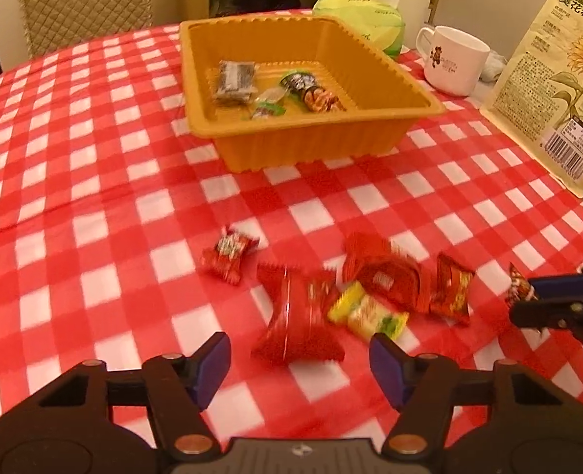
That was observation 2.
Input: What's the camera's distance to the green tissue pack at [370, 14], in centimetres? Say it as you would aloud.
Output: Forty-four centimetres.
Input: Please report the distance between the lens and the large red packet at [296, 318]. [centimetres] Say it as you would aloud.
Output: Twenty centimetres.
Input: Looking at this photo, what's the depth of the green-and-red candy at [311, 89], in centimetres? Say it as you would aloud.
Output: Thirty-seven centimetres.
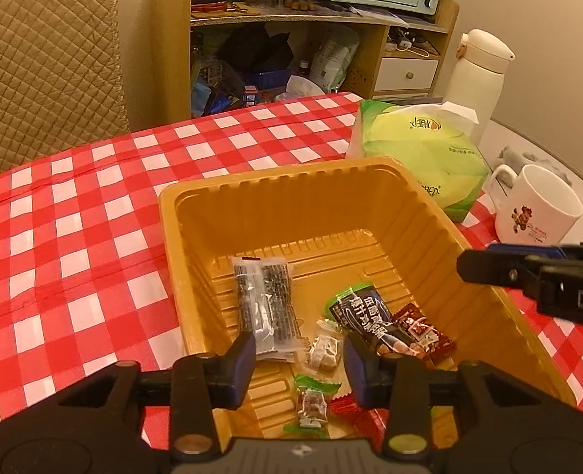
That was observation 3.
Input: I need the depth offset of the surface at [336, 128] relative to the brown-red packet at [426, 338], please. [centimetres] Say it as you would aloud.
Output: Twenty-three centimetres.
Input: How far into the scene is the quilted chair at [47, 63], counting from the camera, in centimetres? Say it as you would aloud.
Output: Seventy centimetres.
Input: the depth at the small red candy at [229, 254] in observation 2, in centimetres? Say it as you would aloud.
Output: Twenty-four centimetres.
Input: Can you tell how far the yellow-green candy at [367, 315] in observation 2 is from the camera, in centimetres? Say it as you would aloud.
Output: Twenty-two centimetres.
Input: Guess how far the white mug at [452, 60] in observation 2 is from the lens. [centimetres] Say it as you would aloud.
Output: Forty-two centimetres.
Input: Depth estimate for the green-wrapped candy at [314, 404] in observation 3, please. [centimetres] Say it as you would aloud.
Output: Twenty-one centimetres.
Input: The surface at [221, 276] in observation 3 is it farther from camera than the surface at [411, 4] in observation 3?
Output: No.
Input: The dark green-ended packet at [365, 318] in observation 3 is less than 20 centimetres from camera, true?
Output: No.
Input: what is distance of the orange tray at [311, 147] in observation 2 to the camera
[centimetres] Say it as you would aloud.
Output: Thirty centimetres.
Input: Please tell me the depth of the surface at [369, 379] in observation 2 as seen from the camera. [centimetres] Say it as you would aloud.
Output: Twenty centimetres.
